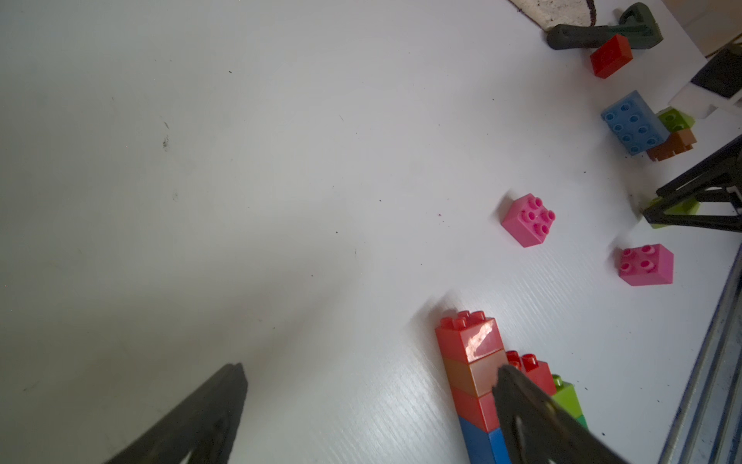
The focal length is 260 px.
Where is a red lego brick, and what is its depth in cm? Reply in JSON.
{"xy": [609, 58], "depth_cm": 33.0}
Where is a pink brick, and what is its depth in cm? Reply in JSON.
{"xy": [529, 219], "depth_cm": 22.0}
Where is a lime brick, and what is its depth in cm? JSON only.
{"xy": [673, 118], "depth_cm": 32.2}
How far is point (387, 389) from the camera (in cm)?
17.8
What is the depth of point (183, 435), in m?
0.066
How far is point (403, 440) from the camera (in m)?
0.173
